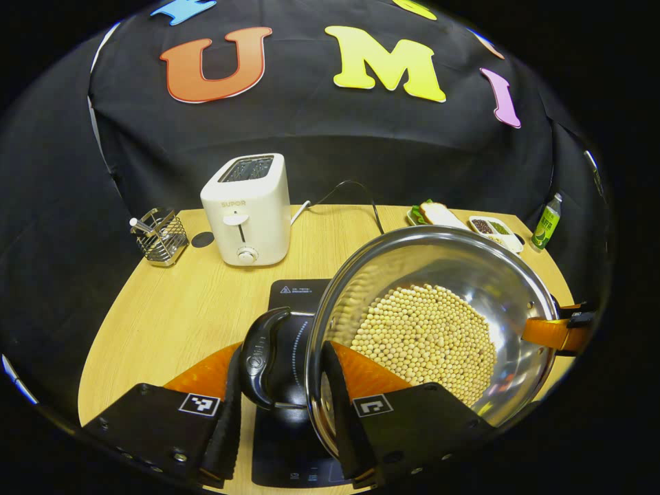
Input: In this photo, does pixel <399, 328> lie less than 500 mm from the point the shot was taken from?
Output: yep
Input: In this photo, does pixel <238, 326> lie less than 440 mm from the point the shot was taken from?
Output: yep
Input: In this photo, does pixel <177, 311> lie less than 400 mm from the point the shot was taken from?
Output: yep
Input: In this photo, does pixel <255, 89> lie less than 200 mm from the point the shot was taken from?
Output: nope
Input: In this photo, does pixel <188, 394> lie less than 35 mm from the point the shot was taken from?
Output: nope
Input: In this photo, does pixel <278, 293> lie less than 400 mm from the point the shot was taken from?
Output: yep
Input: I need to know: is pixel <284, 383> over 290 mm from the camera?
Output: nope
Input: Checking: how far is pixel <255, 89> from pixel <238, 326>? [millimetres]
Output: 565
